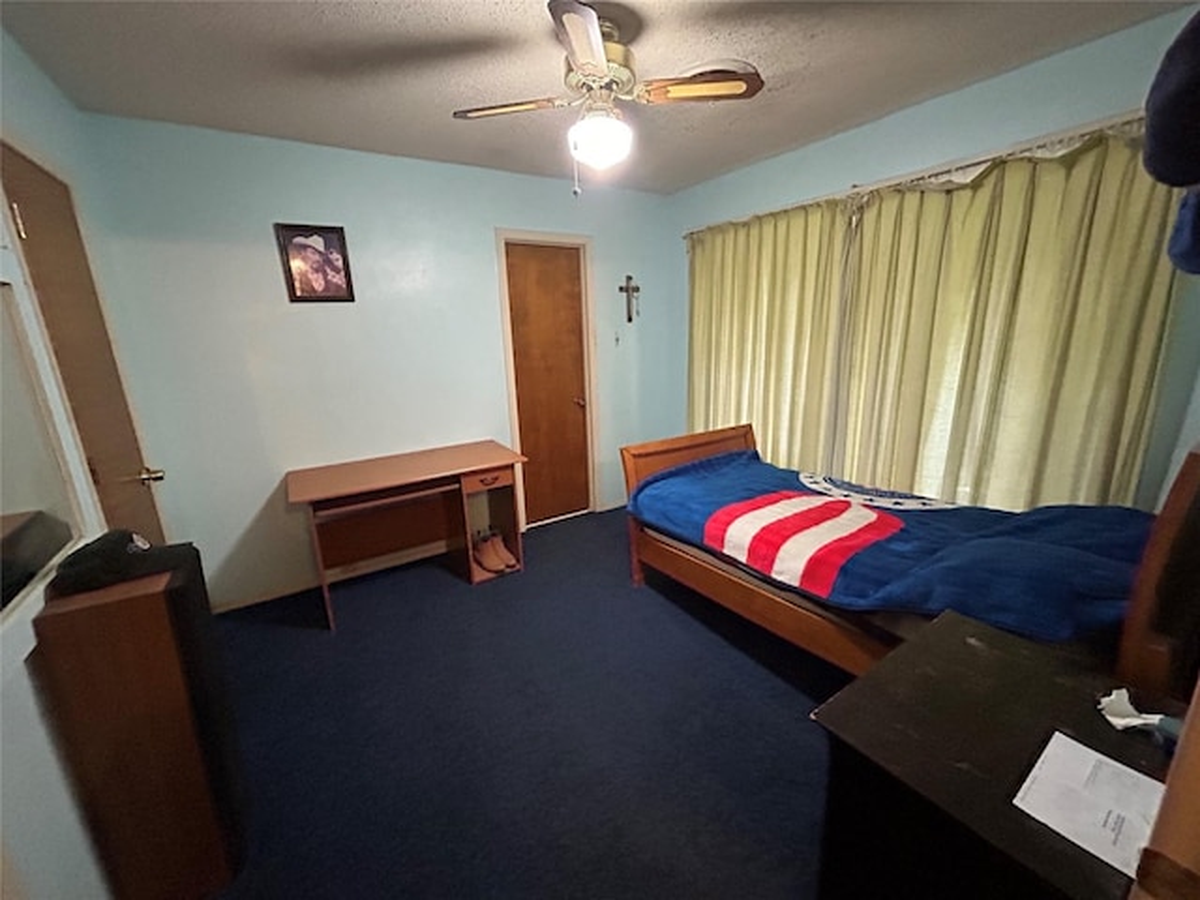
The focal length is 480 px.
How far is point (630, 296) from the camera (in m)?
3.744
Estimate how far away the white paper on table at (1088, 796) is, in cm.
75.4
